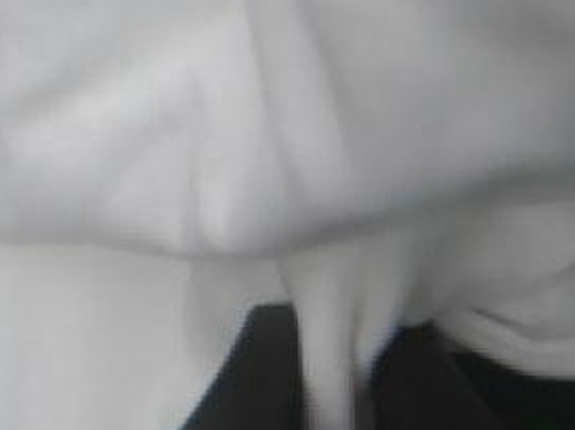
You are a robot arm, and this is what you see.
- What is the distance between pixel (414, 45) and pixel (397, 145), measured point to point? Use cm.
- ~1.3 cm
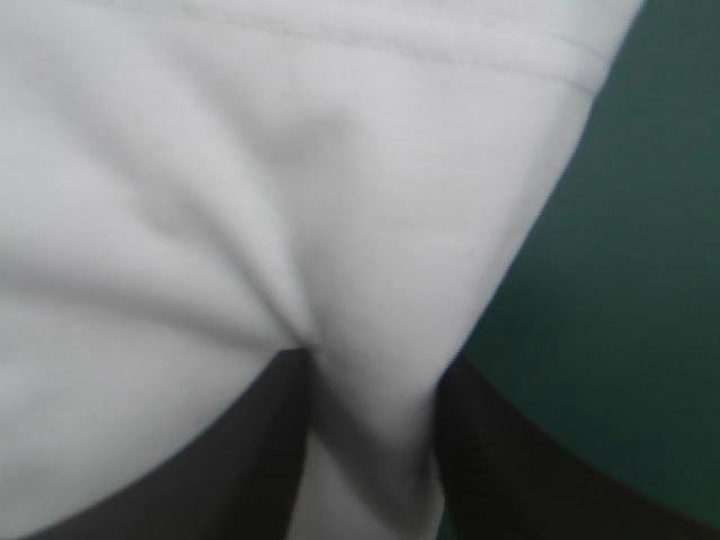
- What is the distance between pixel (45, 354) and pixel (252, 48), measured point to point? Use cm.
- ~7.7 cm
